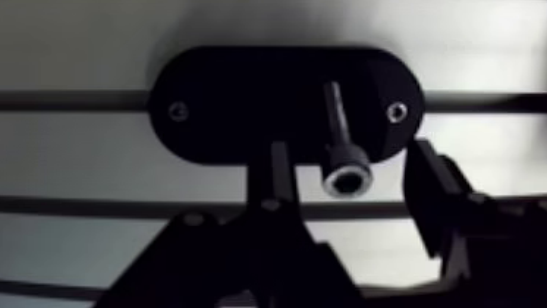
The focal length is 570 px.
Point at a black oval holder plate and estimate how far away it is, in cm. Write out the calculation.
Pixel: (236, 97)
Endpoints: (148, 106), (423, 106)
Span in pixels = 423 - 148 = 275 px
Physical span ≈ 10.3 cm
Depth = focal length · physical span / span in pixels = 570 · 10.3 / 275 = 21.3 cm
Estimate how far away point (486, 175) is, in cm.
23.2
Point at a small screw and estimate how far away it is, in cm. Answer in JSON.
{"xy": [178, 113], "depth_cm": 20.8}
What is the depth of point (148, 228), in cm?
24.0
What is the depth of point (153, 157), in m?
0.227
